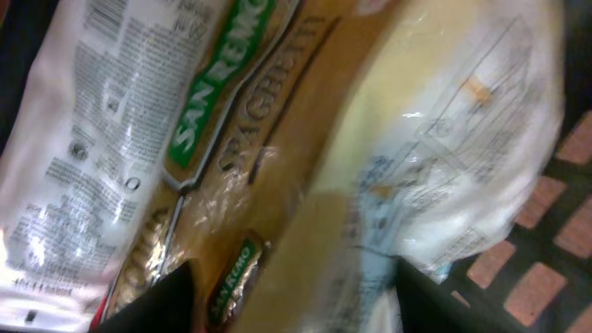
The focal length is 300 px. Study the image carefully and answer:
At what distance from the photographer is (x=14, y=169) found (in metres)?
0.116

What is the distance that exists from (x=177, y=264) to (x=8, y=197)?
81 millimetres

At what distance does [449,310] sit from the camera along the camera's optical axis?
0.211 feet

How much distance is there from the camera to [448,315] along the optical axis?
63 millimetres

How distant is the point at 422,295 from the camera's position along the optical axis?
0.237ft

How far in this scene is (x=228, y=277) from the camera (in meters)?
0.087

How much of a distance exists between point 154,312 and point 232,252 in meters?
0.024

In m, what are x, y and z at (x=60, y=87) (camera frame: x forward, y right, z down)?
(0.113, -0.090, -0.030)

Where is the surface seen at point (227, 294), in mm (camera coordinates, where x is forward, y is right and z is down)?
(87, -20, 37)

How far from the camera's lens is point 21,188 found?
4.60 inches

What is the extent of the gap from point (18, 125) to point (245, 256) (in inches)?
4.14

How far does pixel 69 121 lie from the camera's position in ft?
0.378

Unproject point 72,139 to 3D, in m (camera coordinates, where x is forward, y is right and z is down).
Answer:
(0.116, -0.088, -0.011)

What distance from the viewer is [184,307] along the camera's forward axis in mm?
88

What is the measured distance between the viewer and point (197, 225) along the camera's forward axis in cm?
9.6
